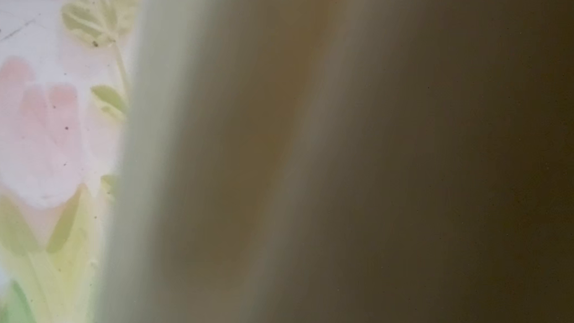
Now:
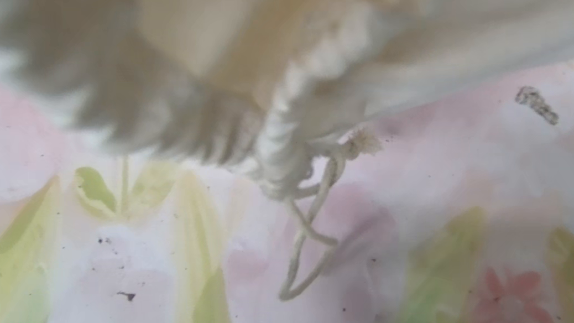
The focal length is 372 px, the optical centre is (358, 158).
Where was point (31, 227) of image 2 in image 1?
[74, 229]
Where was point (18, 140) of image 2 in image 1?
[37, 151]
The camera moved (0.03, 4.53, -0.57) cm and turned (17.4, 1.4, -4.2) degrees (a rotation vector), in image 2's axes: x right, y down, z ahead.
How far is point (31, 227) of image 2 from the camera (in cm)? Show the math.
In image 1: (74, 229)
Lens distortion: small
With the camera's turn undone = (74, 229) rotated by (-17.4, -1.4, 4.2) degrees = (19, 335)
Shift in y = 335 − 227 = 108 px
Pixels from centre = 335 − 158 = 177 px
Depth = (focal length × move down − pixels from centre × move ahead) / shift = (372 × 4.53 − 177 × (-0.57)) / 108 = (1685.16 − (-100.89)) / 108 = 1786.05 / 108 = 16.5 cm
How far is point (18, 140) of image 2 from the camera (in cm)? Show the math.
In image 1: (37, 151)
Lens distortion: small
With the camera's turn undone = (37, 151) rotated by (-17.4, -1.4, 4.2) degrees = (7, 242)
Shift in y = 242 − 140 = 102 px
Pixels from centre = 242 − 158 = 84 px
Depth = (focal length × move down − pixels from centre × move ahead) / shift = (372 × 4.53 − 84 × (-0.57)) / 102 = (1685.16 − (-47.88)) / 102 = 1733.04 / 102 = 17.0 cm
